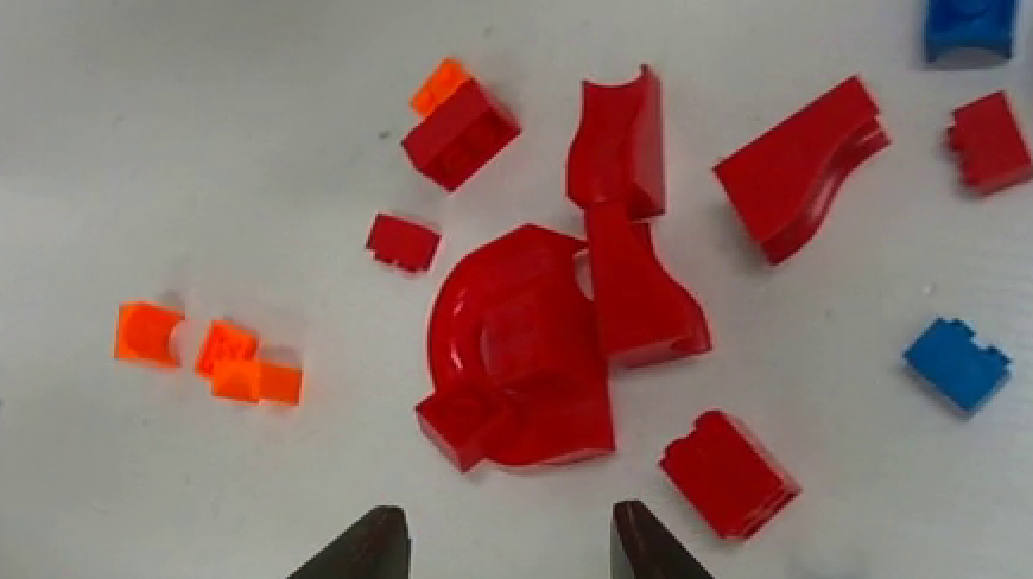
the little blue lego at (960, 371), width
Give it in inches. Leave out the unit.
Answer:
0.4
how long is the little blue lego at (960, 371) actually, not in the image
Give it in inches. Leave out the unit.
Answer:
0.6
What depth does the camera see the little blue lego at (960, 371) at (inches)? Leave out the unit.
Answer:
6.5
